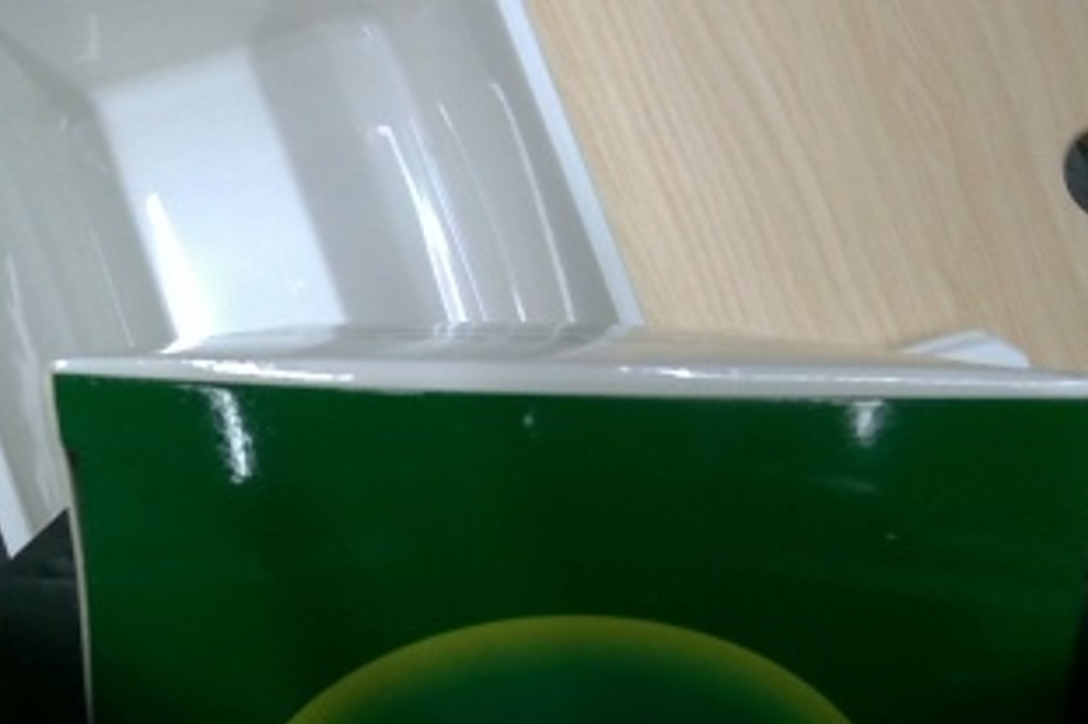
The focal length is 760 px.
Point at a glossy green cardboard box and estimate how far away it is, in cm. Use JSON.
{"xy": [568, 582], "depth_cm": 6.4}
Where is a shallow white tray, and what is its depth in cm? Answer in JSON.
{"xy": [187, 169], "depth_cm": 33.4}
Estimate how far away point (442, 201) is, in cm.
34.4
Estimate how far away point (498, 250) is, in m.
0.34
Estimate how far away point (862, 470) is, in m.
0.06
